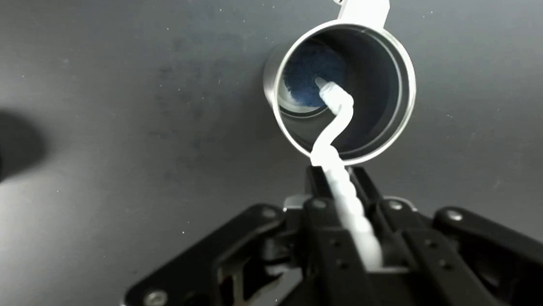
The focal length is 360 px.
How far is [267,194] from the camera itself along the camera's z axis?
18.66 inches

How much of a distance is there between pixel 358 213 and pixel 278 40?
1.088 feet

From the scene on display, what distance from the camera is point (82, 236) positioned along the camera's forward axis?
480 mm

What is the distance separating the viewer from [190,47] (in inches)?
16.72

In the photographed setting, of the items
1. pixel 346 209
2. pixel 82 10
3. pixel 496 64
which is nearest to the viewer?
pixel 346 209

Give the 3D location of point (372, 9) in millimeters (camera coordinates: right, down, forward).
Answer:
(60, -85, 212)

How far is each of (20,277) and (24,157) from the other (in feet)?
0.57

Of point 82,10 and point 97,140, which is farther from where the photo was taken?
point 97,140

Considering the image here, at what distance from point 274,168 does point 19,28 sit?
0.34 meters

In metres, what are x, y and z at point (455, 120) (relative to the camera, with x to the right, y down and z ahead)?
(0.236, -0.041, 0.456)

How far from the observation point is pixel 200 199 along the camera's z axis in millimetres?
473

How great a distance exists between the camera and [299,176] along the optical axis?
1.540 ft

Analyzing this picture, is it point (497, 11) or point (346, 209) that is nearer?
point (346, 209)

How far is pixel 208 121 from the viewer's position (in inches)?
17.63

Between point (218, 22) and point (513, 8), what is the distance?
0.35m

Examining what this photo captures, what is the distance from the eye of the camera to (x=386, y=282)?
0.302ft

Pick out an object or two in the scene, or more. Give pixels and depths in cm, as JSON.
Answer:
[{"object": "bottle brush", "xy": [347, 202], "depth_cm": 13.9}]

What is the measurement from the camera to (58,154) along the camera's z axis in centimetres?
45.2
